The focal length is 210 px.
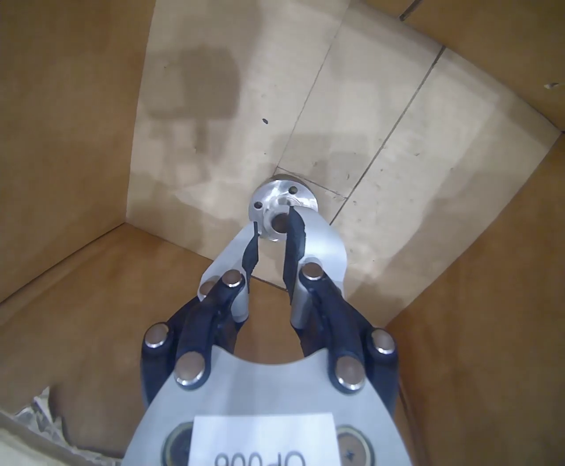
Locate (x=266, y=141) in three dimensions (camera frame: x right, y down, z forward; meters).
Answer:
(-0.008, -0.061, 0.156)

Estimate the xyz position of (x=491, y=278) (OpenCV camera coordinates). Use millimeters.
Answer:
(158, 40, 144)

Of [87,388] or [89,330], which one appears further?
[89,330]

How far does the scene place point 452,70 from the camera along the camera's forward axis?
4.85 inches

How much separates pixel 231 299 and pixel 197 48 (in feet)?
0.516

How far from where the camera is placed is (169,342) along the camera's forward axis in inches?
2.63

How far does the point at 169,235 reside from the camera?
20.1 centimetres

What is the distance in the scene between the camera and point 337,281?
9.5cm

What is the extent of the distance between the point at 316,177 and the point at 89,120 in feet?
0.498

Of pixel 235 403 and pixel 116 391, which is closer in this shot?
pixel 235 403

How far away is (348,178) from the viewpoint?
0.161 m

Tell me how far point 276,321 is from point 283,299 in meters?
0.026

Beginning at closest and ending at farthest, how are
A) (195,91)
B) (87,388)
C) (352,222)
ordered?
(87,388), (195,91), (352,222)

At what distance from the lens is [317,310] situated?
78 millimetres

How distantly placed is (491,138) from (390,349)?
0.167 m

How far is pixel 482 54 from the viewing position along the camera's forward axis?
0.103 meters

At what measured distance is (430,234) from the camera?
173mm
